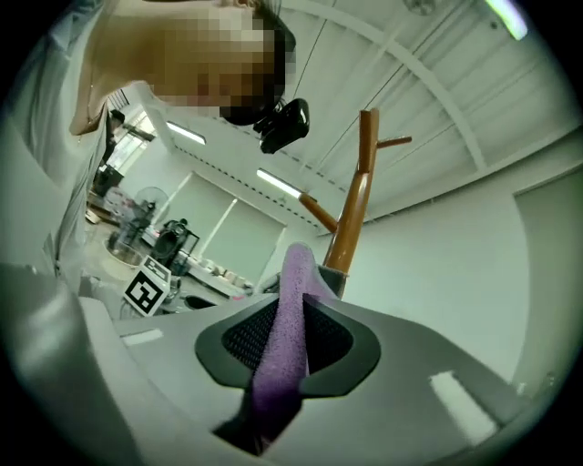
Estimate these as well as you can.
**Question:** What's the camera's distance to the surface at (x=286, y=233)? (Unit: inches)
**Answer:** Approx. 158.7 inches.

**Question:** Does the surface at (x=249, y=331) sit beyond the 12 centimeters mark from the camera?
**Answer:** No.

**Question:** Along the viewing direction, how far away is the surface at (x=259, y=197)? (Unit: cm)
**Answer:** Approx. 388.0 centimeters.

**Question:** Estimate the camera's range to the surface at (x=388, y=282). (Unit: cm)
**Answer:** Approx. 149.2 centimeters.

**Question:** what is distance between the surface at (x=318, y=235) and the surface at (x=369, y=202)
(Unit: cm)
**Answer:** Approx. 217.7 centimeters.

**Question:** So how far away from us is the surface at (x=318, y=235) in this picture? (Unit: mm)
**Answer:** Approx. 4235 millimeters.

